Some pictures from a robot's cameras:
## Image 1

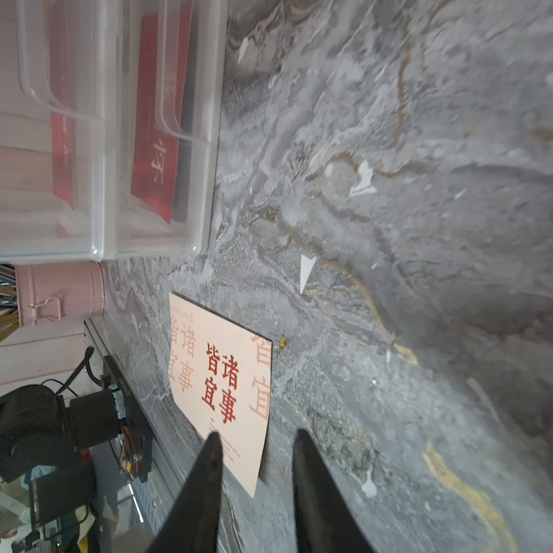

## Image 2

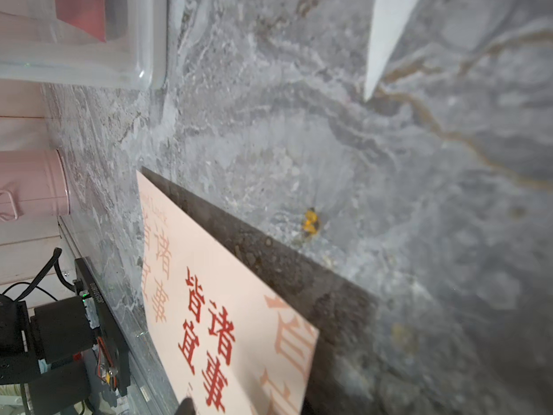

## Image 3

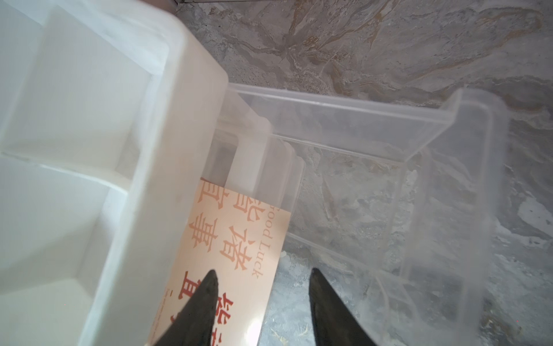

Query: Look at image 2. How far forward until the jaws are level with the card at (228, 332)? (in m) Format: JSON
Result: {"estimate_m": 0.020}
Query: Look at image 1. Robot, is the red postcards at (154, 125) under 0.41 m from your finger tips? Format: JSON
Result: {"estimate": true}
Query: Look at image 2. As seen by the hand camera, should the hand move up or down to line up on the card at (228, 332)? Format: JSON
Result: {"estimate": "up"}
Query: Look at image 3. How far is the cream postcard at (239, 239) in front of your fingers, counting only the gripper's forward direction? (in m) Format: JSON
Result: {"estimate_m": 0.044}
